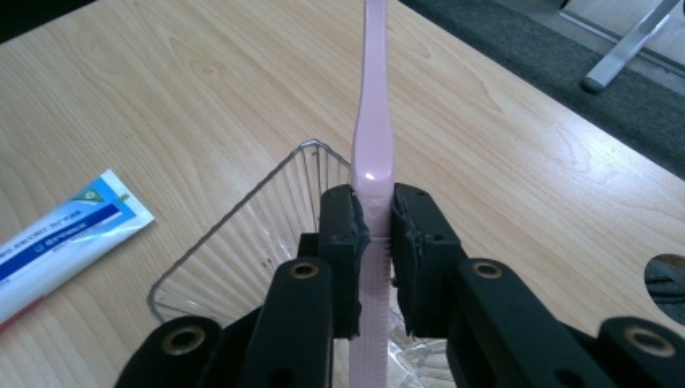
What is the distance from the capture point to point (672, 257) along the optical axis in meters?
0.247

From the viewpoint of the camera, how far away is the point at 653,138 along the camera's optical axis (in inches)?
40.11

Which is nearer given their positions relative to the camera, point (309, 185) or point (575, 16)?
point (309, 185)

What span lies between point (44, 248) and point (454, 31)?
129.9 cm

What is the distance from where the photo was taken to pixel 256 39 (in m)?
0.339

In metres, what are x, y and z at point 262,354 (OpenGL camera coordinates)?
(-0.012, -0.023, -0.051)

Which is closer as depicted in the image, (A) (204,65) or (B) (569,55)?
(A) (204,65)

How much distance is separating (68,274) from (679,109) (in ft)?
4.928

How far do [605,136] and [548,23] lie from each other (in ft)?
3.958

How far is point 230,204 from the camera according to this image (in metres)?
0.261

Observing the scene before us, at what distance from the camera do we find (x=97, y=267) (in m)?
0.239

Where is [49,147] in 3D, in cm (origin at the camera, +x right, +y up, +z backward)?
(-23.8, 3.7, -28.4)

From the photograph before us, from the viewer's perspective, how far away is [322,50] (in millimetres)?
333

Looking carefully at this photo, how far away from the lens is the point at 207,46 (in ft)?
1.101

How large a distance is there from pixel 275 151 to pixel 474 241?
6.51 inches

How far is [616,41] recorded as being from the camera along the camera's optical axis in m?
1.195

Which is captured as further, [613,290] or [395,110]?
[395,110]

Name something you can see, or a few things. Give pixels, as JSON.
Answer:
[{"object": "pink toothbrush", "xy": [374, 120]}]
